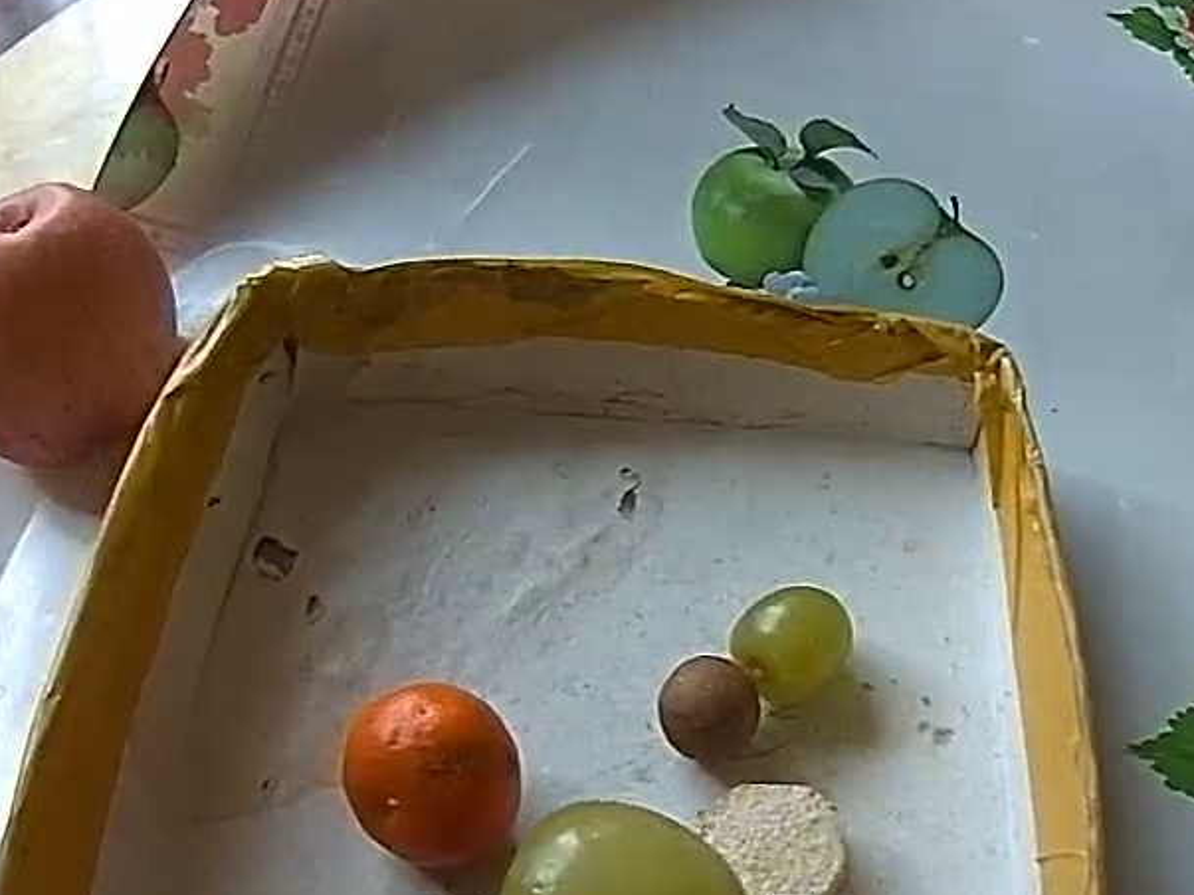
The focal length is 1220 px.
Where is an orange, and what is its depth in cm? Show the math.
Location: (432, 775)
Endpoints: (430, 682), (430, 870)
Apparent span = 870 - 682 = 188 px
Physical span: about 3.6 cm
Depth = focal length * physical span / apparent span = 1220 * 3.6 / 188 = 23.4 cm
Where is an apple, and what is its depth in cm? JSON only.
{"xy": [58, 345], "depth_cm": 27.4}
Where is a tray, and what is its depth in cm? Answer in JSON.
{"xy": [519, 480], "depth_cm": 29.5}
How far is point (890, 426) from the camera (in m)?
0.300
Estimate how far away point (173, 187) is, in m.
0.346
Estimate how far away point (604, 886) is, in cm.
11.3
